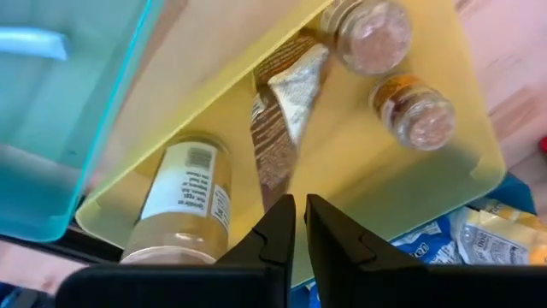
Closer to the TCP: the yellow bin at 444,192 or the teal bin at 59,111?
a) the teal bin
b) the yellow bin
b
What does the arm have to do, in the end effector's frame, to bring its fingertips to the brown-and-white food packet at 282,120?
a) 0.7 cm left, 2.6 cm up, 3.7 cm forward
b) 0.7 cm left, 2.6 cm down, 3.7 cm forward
a
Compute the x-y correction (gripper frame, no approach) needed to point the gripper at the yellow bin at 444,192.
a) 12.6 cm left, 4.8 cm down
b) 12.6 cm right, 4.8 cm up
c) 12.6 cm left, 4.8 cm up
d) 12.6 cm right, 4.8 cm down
d
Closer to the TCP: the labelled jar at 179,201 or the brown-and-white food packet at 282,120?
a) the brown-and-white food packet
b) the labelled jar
a
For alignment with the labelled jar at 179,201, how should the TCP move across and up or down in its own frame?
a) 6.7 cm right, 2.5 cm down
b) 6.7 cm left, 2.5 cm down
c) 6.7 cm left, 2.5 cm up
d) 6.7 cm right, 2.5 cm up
b
